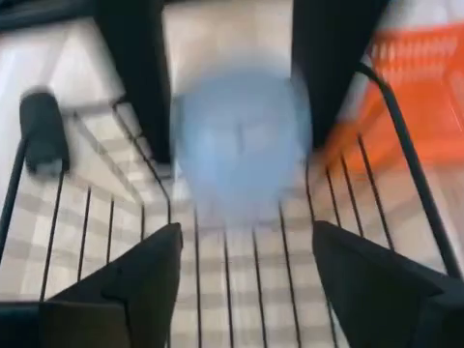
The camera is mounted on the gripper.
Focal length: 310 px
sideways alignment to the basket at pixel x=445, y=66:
0.193 metres to the right
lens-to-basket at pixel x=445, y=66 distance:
0.280 metres
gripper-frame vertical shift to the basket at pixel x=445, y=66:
0.054 metres up
